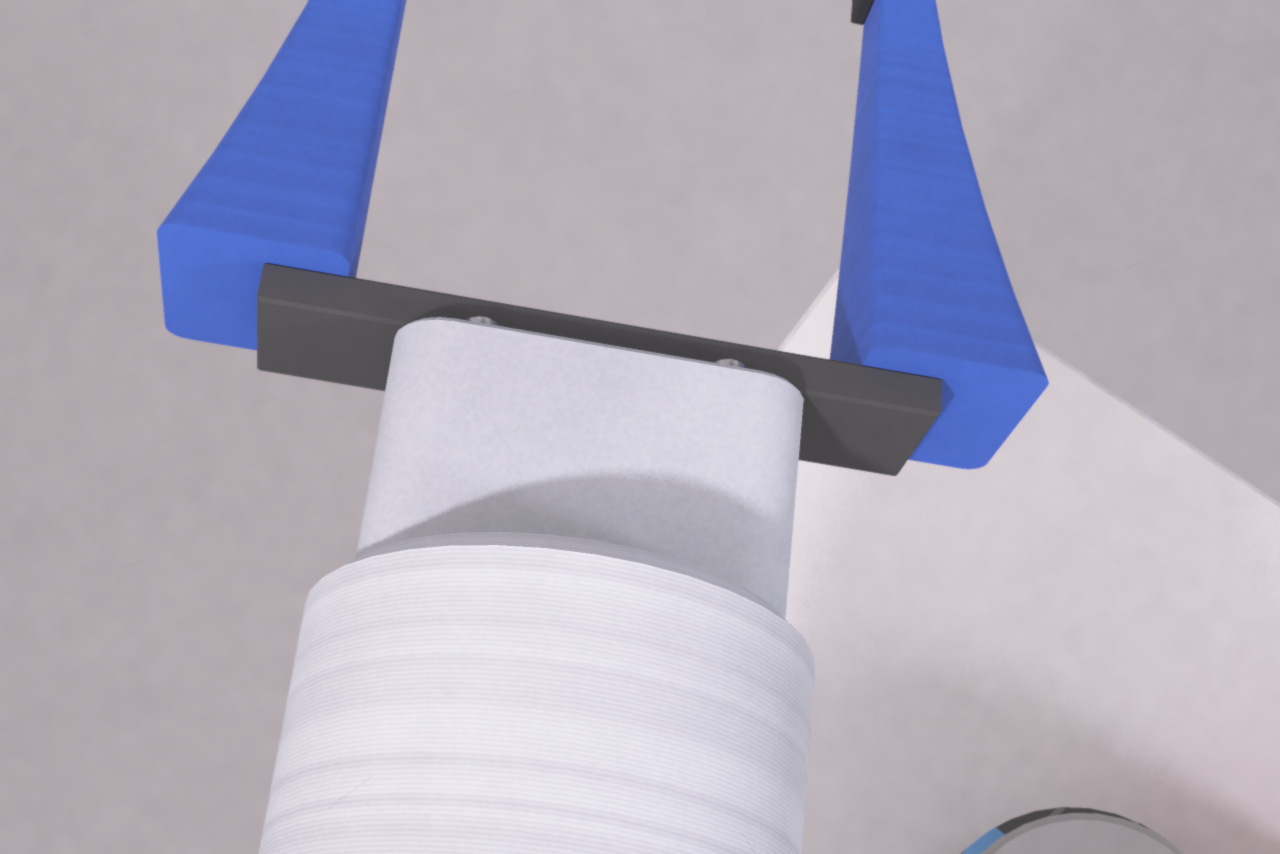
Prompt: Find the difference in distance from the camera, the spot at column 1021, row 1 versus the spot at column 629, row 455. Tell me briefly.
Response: Looks like 4.6 feet.

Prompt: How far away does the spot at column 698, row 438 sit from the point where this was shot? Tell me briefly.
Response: About 0.9 feet.

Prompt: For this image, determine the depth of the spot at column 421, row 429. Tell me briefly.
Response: 0.9 feet or so.

